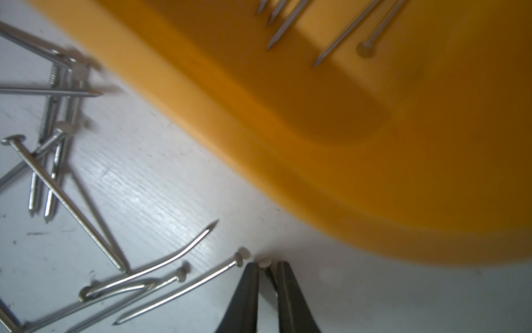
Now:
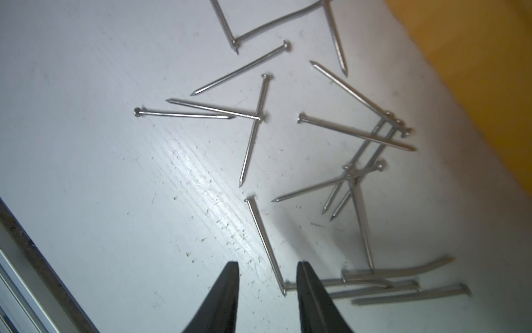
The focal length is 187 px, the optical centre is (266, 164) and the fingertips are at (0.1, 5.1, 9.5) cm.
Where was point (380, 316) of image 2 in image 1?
[155, 326]
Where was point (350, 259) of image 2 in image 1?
[96, 266]
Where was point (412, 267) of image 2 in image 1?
[175, 248]
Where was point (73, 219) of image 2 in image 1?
out of view
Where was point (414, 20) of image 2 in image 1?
out of view
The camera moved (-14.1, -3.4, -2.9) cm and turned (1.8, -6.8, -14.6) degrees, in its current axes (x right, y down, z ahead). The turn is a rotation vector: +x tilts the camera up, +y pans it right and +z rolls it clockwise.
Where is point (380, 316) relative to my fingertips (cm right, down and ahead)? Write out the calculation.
Match in image 1: (155, 326)
Lens distortion: small
With the camera's turn undone = (155, 326) rotated by (-1.8, 6.8, 14.6) degrees = (146, 295)
Shift in x = 146 - 380 = -234 px
Pixels from centre = 146 - 266 = -120 px
Depth = (focal length * move right - pixels from centre * move ahead) / shift = (187 * (-14.1) - (-120) * (-2.9)) / (-234) = (-2636.7 - 348) / (-234) = -2984.7 / (-234) = 12.8 cm
Right of the camera: about 7.8 cm
Down from the camera: about 9.7 cm
From the fingertips = (right, down, depth) - fingertips = (7.8, 9.7, 12.8) - (0.1, 5.1, 9.5) = (7.7, 4.6, 3.3) cm
Between the fingers? no
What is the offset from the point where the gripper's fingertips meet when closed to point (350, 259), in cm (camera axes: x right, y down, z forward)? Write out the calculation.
Match in image 1: (96, 266)
Lens distortion: small
With the camera's turn undone = (96, 266) rotated by (-1.8, 6.8, 14.6) degrees = (112, 223)
Shift in x = 112 - 350 = -238 px
Pixels from centre = 112 - 266 = -154 px
Depth = (focal length * move right - pixels from centre * move ahead) / shift = (187 * (-14.1) - (-154) * (-2.9)) / (-238) = (-2636.7 - 446.6) / (-238) = -3083.3 / (-238) = 13.0 cm
Right of the camera: about 5.8 cm
Down from the camera: about 6.2 cm
From the fingertips = (right, down, depth) - fingertips = (5.8, 6.2, 13.0) - (0.1, 5.1, 9.5) = (5.7, 1.1, 3.5) cm
Between the fingers? no
